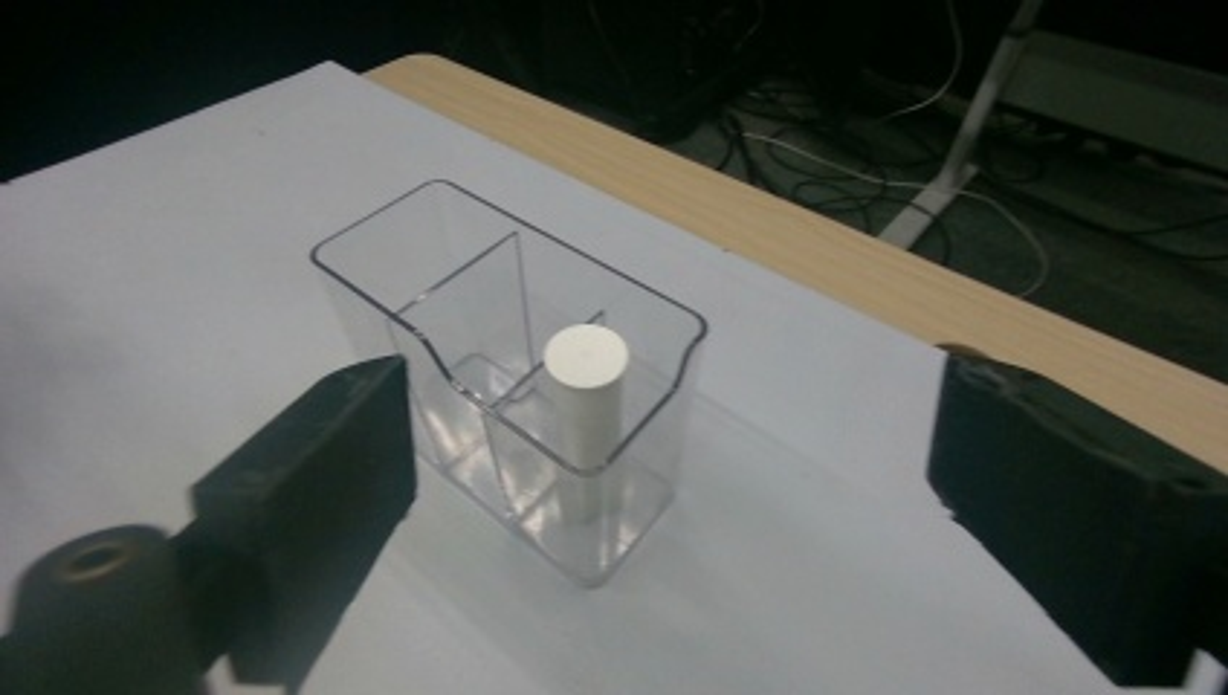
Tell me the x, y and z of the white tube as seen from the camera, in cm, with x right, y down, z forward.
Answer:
(-0.8, 0.1, 20.2)
